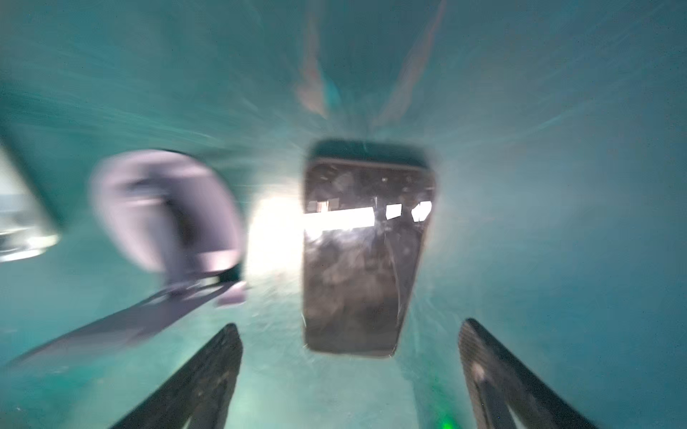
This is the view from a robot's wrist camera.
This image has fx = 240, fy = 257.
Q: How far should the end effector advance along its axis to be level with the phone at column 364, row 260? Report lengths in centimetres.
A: 5.8 centimetres
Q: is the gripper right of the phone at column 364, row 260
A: No
